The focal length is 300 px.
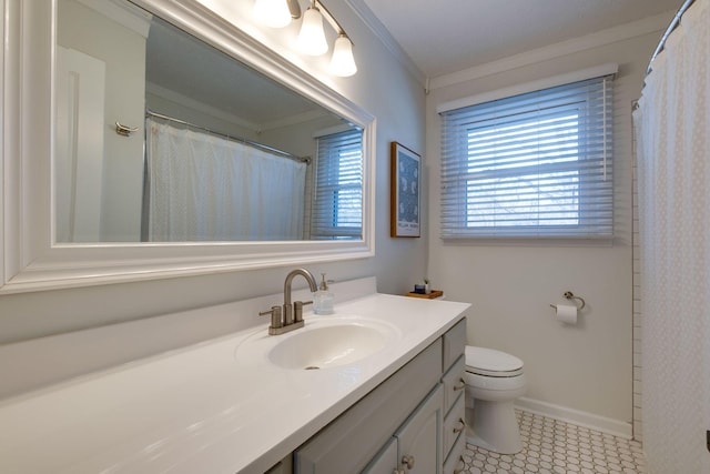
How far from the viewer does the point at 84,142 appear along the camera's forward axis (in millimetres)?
652

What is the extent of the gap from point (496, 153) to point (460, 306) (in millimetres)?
1218

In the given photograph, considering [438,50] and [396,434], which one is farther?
[438,50]

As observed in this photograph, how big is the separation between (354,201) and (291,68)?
63 cm

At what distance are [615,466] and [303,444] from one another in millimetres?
1818

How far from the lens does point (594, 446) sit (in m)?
1.60

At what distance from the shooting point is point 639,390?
1.66 m

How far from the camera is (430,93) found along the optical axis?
2.29 metres

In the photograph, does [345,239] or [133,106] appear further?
[345,239]

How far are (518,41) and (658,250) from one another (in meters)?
1.41

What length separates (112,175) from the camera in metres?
0.70

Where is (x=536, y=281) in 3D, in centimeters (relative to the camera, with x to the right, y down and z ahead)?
(114, 28, 192)

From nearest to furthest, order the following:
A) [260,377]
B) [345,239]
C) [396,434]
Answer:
[260,377]
[396,434]
[345,239]

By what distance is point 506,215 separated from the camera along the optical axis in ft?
6.52

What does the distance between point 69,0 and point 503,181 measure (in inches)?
82.3

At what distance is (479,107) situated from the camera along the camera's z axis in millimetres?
2084

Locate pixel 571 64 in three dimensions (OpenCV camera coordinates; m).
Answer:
(1.31, -1.04, 1.84)

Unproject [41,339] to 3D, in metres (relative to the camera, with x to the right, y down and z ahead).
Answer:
(-0.60, 0.19, 0.58)

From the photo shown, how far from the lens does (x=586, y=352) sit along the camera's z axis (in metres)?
1.79

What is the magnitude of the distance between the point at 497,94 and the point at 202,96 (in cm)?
183

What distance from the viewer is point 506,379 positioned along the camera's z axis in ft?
5.01

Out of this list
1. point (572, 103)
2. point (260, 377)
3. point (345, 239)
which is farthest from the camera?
point (572, 103)

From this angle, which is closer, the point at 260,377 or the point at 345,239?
the point at 260,377
